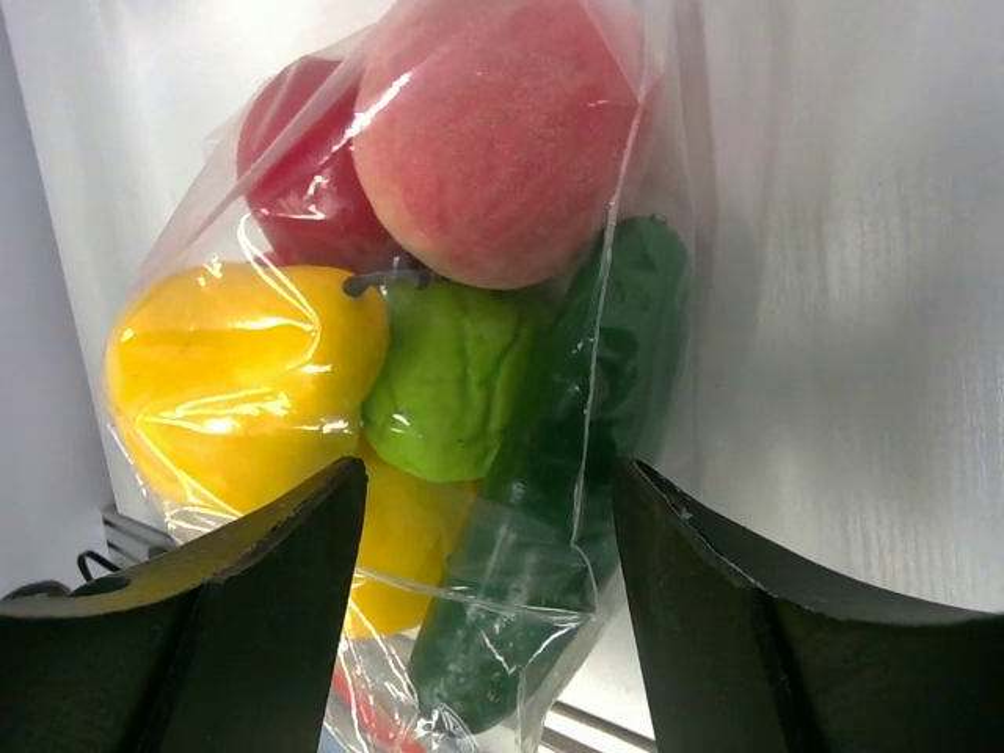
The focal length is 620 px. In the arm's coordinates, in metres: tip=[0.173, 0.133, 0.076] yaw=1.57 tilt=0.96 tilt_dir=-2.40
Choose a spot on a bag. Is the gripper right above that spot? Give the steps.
Bag: pixel (419, 270)
Spot straight below the gripper: (486, 465)
Gap right in the picture ≈ -0.016 m
Gap up in the picture ≈ 0.046 m
Picture right, in the arm's axes = (cos(yaw), sin(yaw)) = (cos(1.57), sin(1.57)) = (0.001, 1.000)
Picture up, in the arm's axes = (-sin(yaw), cos(yaw)) = (-1.000, 0.001)
Move = gap right × picture right + gap up × picture up = -0.016 × (0.001, 1.000) + 0.046 × (-1.000, 0.001) = (-0.046, -0.016) m
New position = tip + move = (0.173, 0.133) + (-0.046, -0.016) = (0.127, 0.117) m
Distance to move = √((-0.046)² + (-0.016)²) = 0.049 m
Lined up (within 0.02 m)? 0.049 ≥ 0.02, so no
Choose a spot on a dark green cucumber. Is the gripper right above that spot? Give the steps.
Dark green cucumber: pixel (531, 565)
Spot straight below the gripper: (486, 465)
Gap right in the picture ≈ 0.014 m
Gap up in the picture ≈ -0.021 m
Picture right, in the arm's axes = (cos(yaw), sin(yaw)) = (cos(1.57), sin(1.57)) = (0.001, 1.000)
Picture up, in the arm's axes = (-sin(yaw), cos(yaw)) = (-1.000, 0.001)
Move = gap right × picture right + gap up × picture up = 0.014 × (0.001, 1.000) + (-0.021) × (-1.000, 0.001) = (0.021, 0.014) m
New position = tip + move = (0.173, 0.133) + (0.021, 0.014) = (0.194, 0.147) m
Distance to move = √(0.021² + 0.014²) = 0.025 m
Lined up (within 0.02 m)? 0.025 ≥ 0.02, so no
